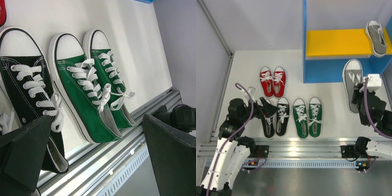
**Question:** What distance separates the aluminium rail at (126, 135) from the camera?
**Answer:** Approximately 48.4cm.

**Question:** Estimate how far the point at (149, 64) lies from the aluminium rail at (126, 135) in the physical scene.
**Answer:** Approximately 31.4cm.

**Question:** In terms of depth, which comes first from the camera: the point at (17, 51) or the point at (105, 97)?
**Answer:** The point at (17, 51).

